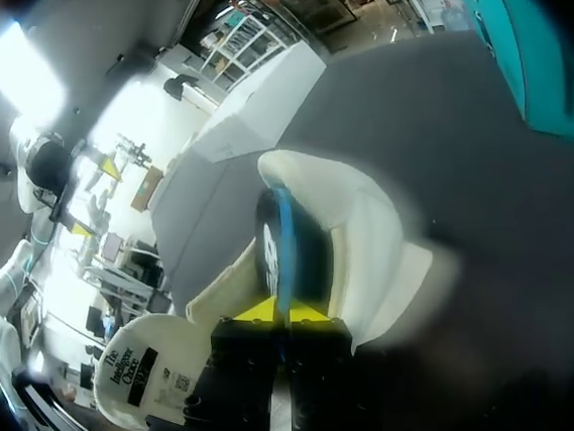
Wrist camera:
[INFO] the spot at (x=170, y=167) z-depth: 6.7 ft.
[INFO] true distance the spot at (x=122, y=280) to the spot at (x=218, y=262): 6.3 ft.
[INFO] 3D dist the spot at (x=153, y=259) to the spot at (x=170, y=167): 8.6 ft.
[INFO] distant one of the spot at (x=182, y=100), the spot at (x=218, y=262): The spot at (x=182, y=100).
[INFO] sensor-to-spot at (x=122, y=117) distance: 10.0 ft.
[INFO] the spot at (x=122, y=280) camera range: 4.9 ft.
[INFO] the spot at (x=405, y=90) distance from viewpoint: 0.7 ft.
